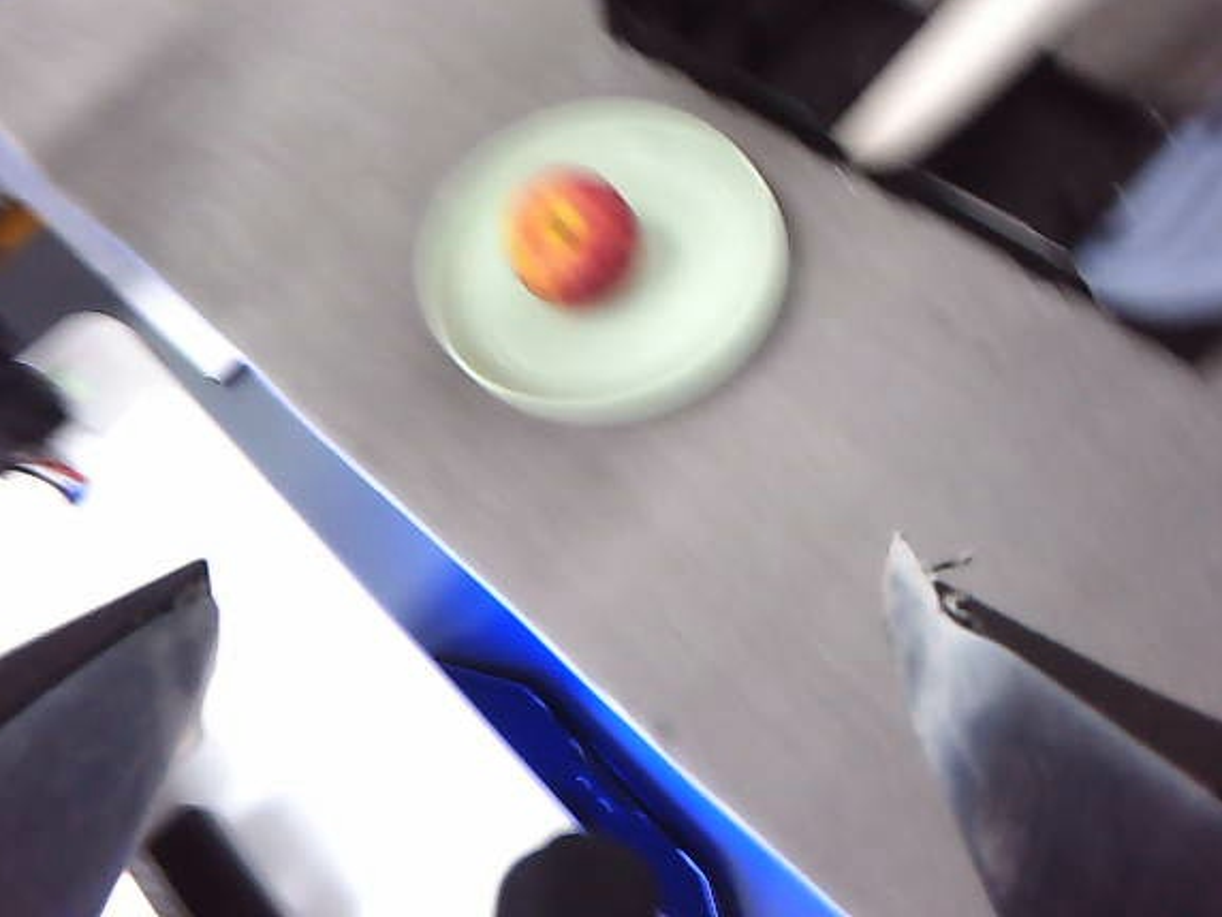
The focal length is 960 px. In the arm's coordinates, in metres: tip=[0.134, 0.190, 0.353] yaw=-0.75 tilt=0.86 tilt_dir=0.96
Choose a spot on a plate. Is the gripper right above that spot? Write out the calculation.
Plate: at (706, 298)
Spot straight below the gripper: (674, 804)
Offset right in the image ≈ 0.031 m
Offset up in the image ≈ 0.259 m
Image right, in the arm's axes = (cos(yaw), sin(yaw)) = (cos(-0.75), sin(-0.75)) = (0.732, -0.682)
Image up, in the arm's axes = (-sin(yaw), cos(yaw)) = (0.682, 0.732)
Move = offset right × image right + offset up × image up = 0.031 × (0.732, -0.682) + 0.259 × (0.682, 0.732) = (0.199, 0.168) m
Target = tip + move = (0.134, 0.190) + (0.199, 0.168) = (0.333, 0.358) m
Length of the move = √(0.199² + 0.168²) = 0.260 m
Lined up (within 0.02 m)? 0.260 ≥ 0.02, so no
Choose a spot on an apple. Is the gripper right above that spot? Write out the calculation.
Apple: at (571, 236)
Spot straight below the gripper: (674, 804)
Offset right in the image ≈ -0.036 m
Offset up in the image ≈ 0.263 m
Image right, in the arm's axes = (cos(yaw), sin(yaw)) = (cos(-0.75), sin(-0.75)) = (0.732, -0.682)
Image up, in the arm's axes = (-sin(yaw), cos(yaw)) = (0.682, 0.732)
Move = offset right × image right + offset up × image up = -0.036 × (0.732, -0.682) + 0.263 × (0.682, 0.732) = (0.153, 0.217) m
Target = tip + move = (0.134, 0.190) + (0.153, 0.217) = (0.287, 0.407) m
Length of the move = √(0.153² + 0.217²) = 0.266 m
Lined up (within 0.02 m)? 0.266 ≥ 0.02, so no
